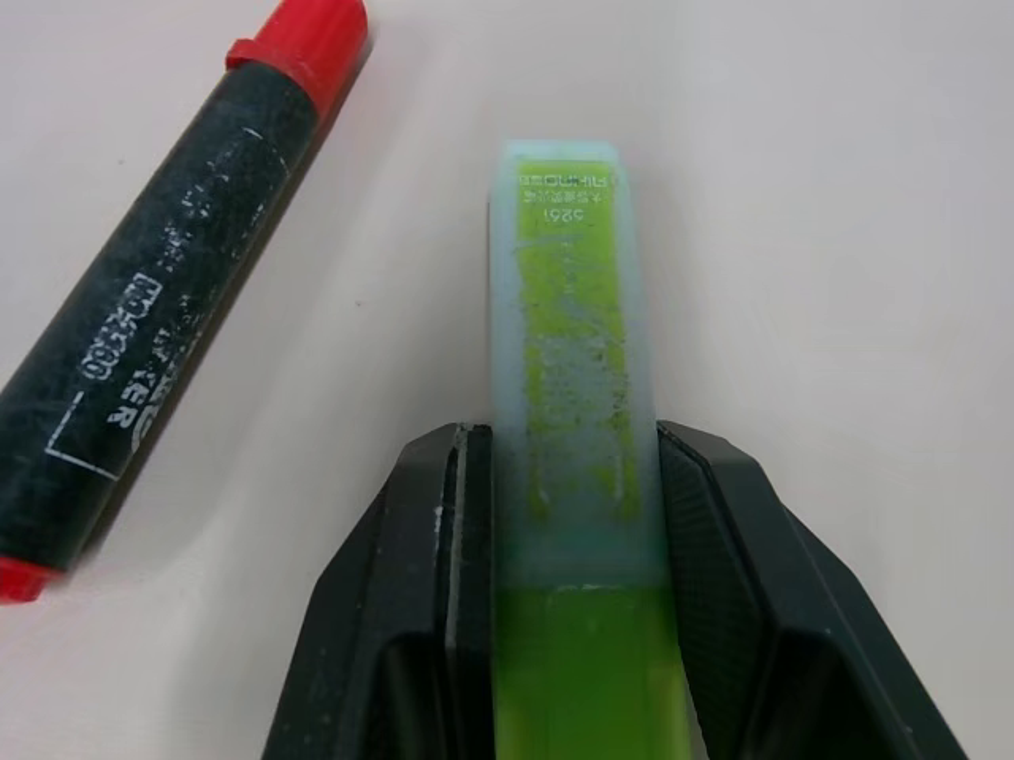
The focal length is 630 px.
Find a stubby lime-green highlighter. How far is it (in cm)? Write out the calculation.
Position in the image: (567, 398)
Edges: (493, 455), (656, 449)
Size in pixels = √((656 − 493)² + (455 − 449)²) = 163 px
Physical size ≈ 2.3 cm
Distance = focal length × physical size ÷ size in pixels = 630 × 2.3 ÷ 163 = 8.9 cm
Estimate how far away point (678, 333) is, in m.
0.112
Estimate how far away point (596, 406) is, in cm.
8.8
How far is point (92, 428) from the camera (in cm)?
8.3
